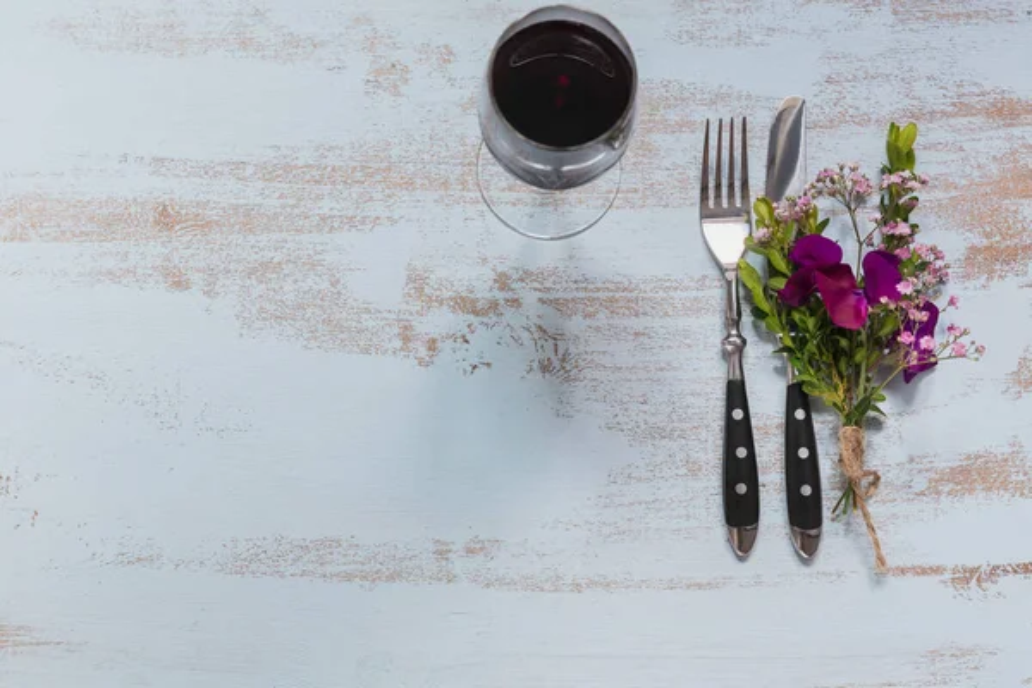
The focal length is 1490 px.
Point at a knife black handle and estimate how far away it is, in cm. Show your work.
Location: (800, 461)
Edge pixels: (795, 382), (805, 528)
Apparent size = √((805 − 795)² + (528 − 382)²) = 146 px
Actual size ≈ 7.0 cm
Distance from the camera = focal length × actual size / apparent size = 1490 × 7.0 / 146 = 71.4 cm
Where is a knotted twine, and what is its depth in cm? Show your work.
Location: (860, 484)
Edge pixels: (847, 425), (883, 571)
Apparent size = √((883 − 847)² + (571 − 425)²) = 150 px
Actual size ≈ 7.1 cm
Distance from the camera = focal length × actual size / apparent size = 1490 × 7.1 / 150 = 70.5 cm
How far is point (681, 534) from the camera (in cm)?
71.8
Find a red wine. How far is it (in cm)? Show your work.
Location: (561, 83)
Edge pixels: (491, 74), (630, 92)
Apparent size = √((630 − 491)² + (92 − 74)²) = 140 px
Actual size ≈ 6.0 cm
Distance from the camera = focal length × actual size / apparent size = 1490 × 6.0 / 140 = 63.9 cm
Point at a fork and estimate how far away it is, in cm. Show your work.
Location: (726, 255)
Edge pixels: (719, 121), (743, 554)
Apparent size = √((743 − 719)² + (554 − 121)²) = 434 px
Actual size ≈ 20.8 cm
Distance from the camera = focal length × actual size / apparent size = 1490 × 20.8 / 434 = 71.4 cm
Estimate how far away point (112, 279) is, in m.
0.738
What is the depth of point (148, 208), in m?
0.743
